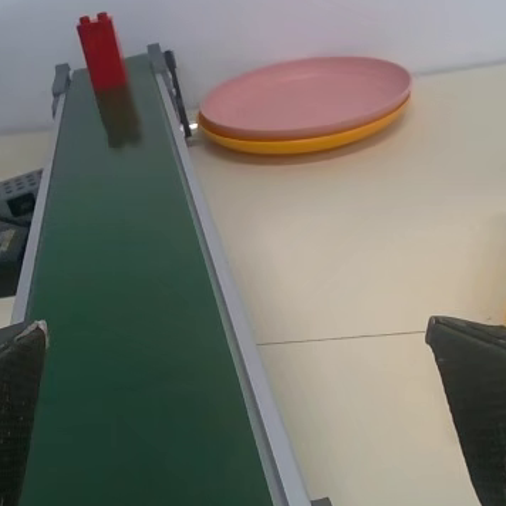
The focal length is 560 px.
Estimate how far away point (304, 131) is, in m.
0.468
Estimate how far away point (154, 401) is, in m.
0.194
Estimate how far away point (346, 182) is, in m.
0.442
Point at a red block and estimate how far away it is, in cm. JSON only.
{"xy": [97, 34], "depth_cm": 50.6}
